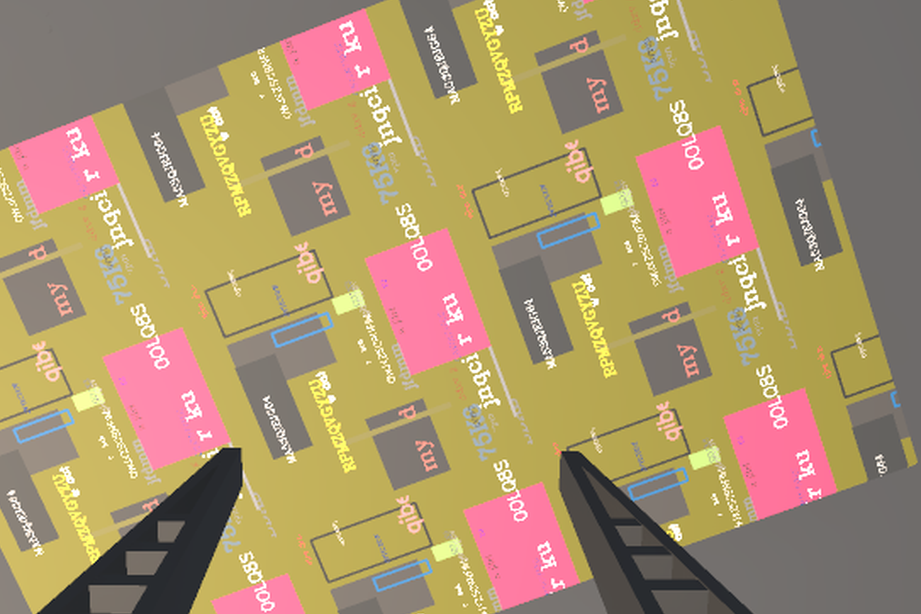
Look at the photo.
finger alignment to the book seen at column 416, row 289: right by 0.1 inches, up by 0.6 inches
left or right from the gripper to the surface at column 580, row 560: right
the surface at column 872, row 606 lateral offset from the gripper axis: right by 6.0 inches
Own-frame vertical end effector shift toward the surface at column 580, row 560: down
